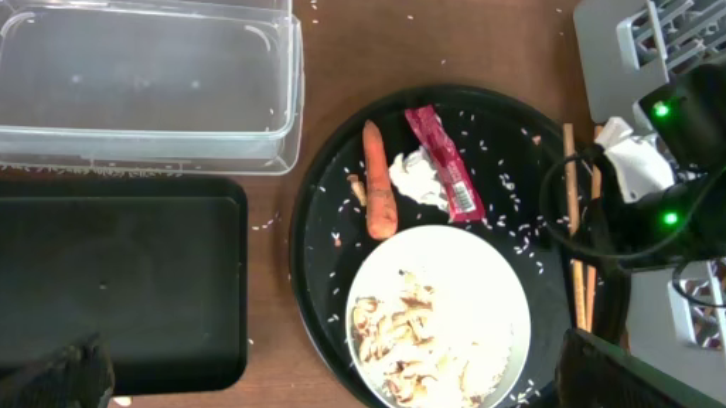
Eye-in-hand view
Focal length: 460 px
Give the depth of the surface at (613, 14) relative to the camera. I need it in cm. A rough figure will do. -> 54 cm
By what amount is the surface at (310, 342) deeper than the surface at (633, 400) (cm)? A rough figure will do. -> 37 cm
The surface at (613, 14) to the surface at (310, 342), how far (cm)? A rough figure will do. -> 50 cm
